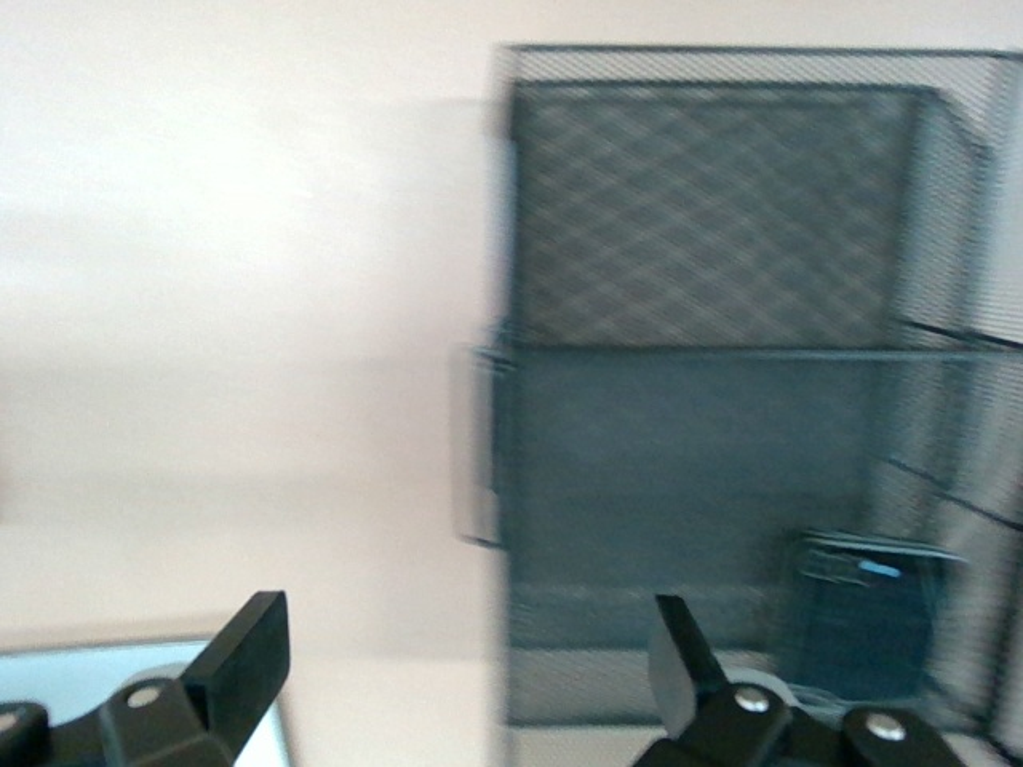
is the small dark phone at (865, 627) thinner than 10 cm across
yep

